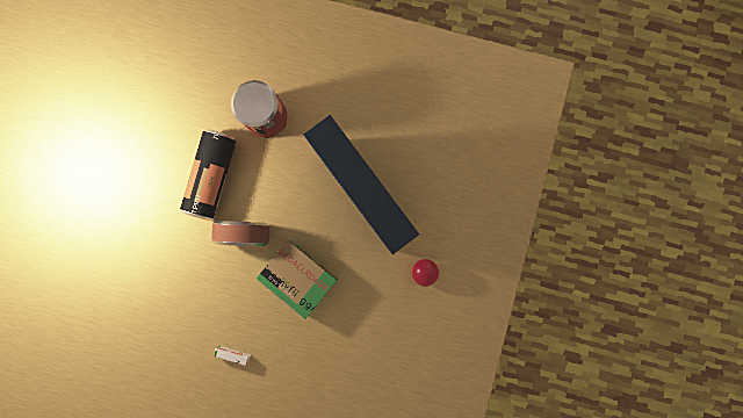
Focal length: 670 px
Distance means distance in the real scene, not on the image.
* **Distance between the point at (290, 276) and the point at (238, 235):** 10.5 cm
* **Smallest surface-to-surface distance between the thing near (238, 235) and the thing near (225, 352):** 15.9 cm
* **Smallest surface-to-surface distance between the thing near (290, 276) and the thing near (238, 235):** 1.9 cm
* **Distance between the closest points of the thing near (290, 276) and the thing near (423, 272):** 11.4 cm
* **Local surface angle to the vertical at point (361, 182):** 90 degrees
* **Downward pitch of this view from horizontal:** 88 degrees
